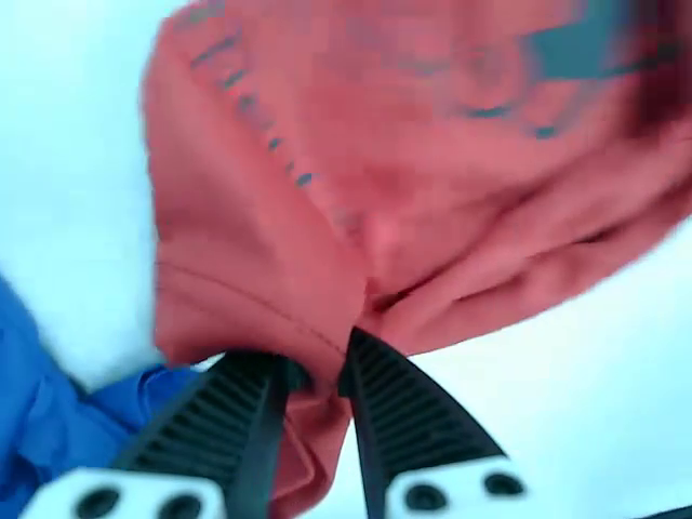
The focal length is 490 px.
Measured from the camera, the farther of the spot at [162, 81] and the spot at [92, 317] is the spot at [92, 317].
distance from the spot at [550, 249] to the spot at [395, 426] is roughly 4.1 in
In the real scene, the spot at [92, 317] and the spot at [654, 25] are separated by 8.2 in, point to point.
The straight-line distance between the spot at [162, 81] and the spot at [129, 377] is 4.8 in.
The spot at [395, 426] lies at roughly 3.6 in from the camera.
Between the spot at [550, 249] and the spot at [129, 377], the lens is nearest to the spot at [550, 249].
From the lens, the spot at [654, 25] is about 5.3 in away.
